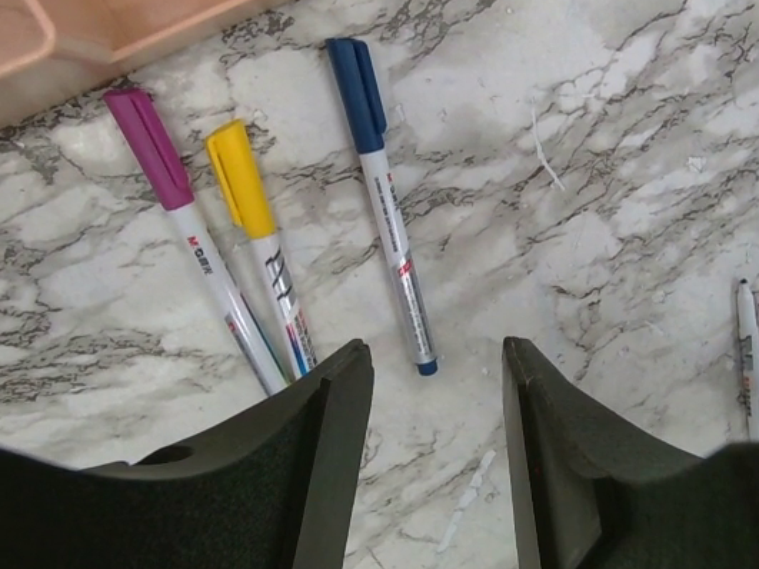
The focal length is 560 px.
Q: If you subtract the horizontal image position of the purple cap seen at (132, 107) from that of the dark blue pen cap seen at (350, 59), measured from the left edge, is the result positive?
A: Yes
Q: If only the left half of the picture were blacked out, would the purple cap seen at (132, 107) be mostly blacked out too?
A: Yes
